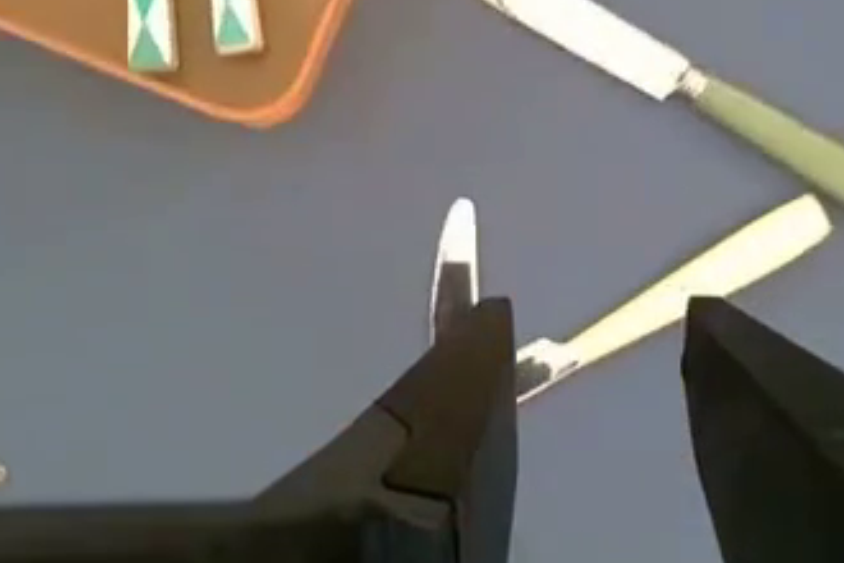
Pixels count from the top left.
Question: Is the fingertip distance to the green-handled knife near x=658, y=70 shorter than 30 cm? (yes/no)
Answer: yes

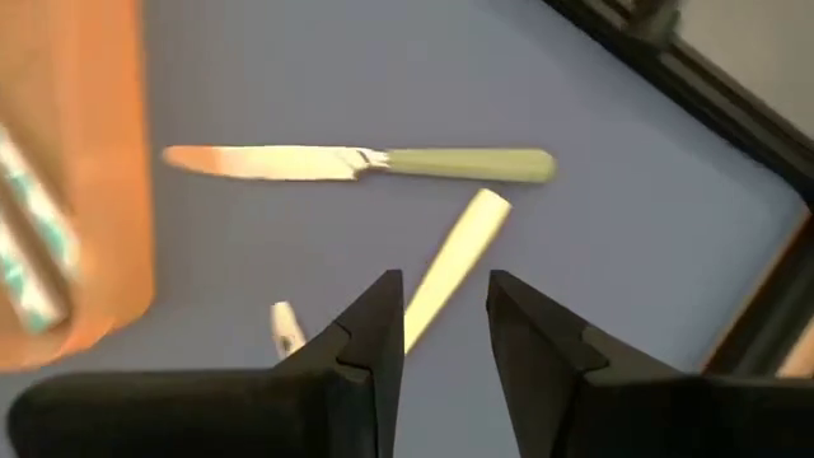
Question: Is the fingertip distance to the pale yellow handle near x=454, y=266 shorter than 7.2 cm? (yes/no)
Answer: no

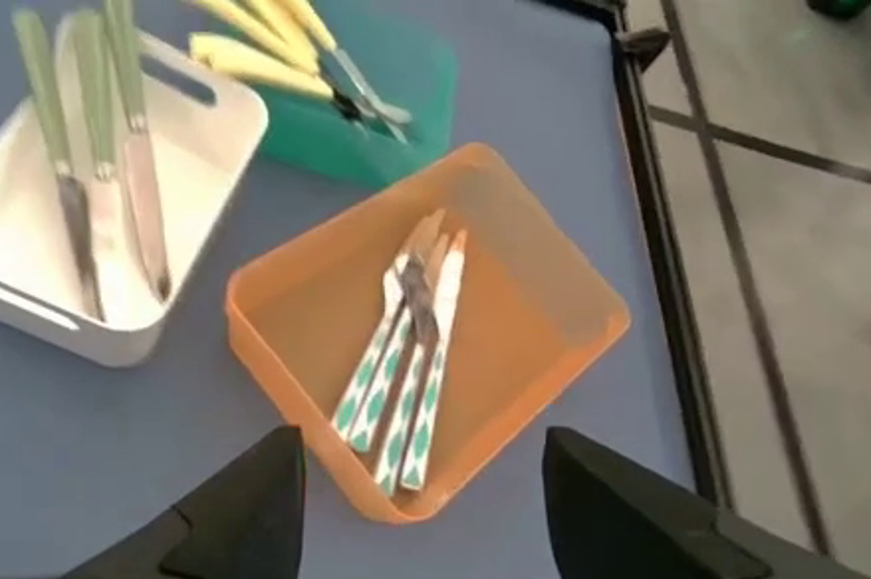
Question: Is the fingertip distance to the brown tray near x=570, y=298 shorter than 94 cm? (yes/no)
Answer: yes

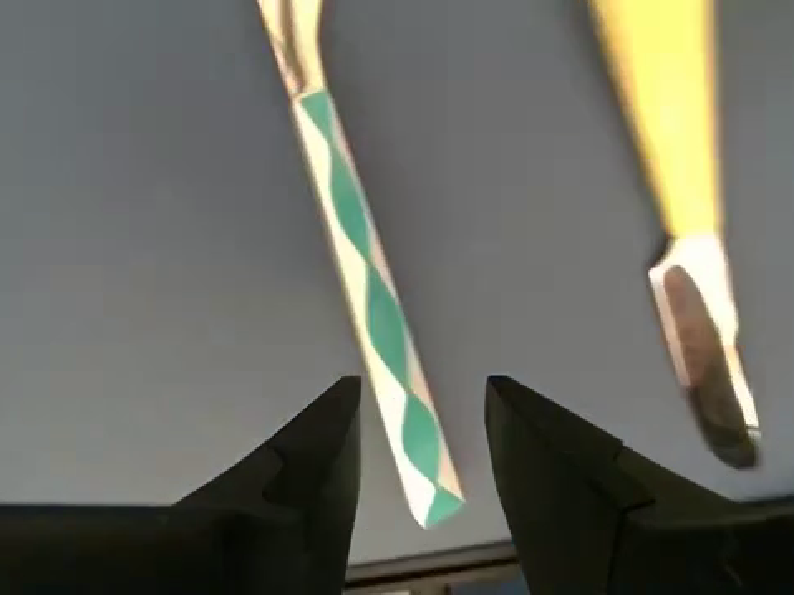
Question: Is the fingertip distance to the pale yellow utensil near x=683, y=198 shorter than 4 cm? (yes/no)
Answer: no

